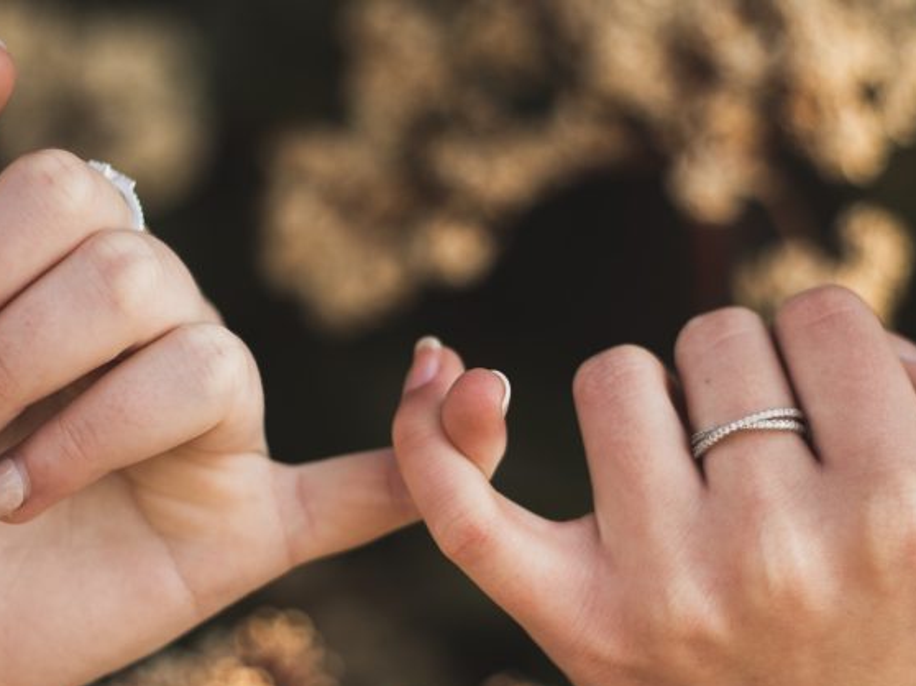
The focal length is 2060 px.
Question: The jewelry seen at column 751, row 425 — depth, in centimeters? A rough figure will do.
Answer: 31 cm.

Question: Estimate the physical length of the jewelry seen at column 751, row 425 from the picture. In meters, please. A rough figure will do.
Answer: 0.02 m.

